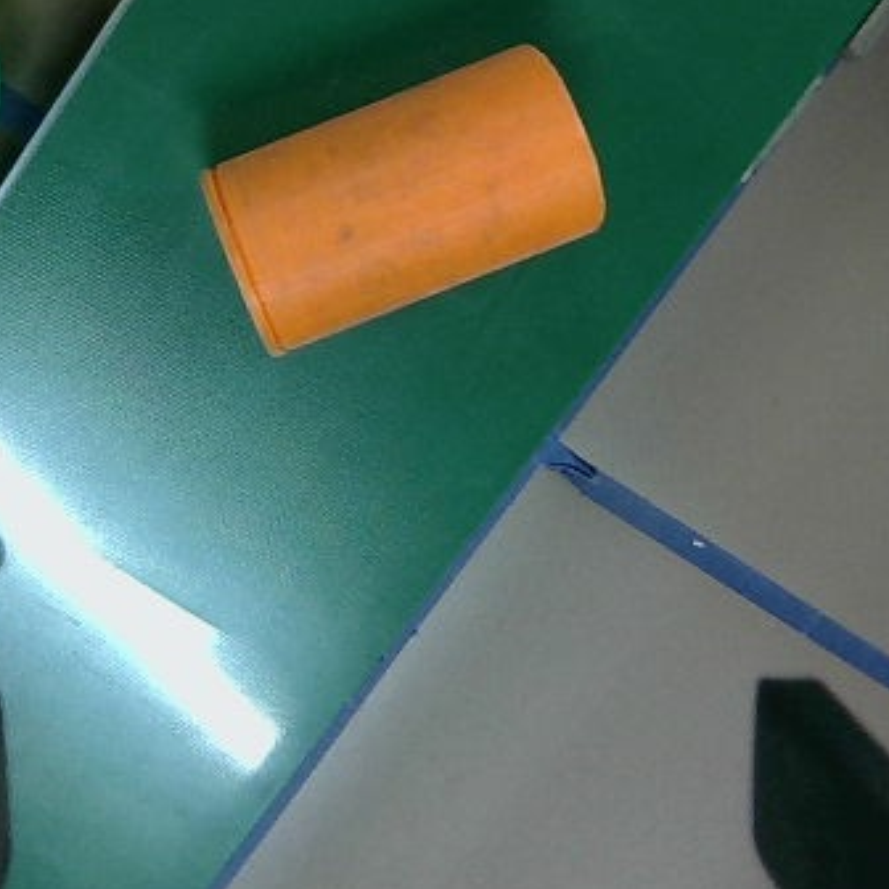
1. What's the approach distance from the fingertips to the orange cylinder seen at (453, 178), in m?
0.111 m
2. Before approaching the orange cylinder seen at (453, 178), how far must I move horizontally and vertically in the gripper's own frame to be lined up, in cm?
right by 2.5 cm and up by 6.5 cm
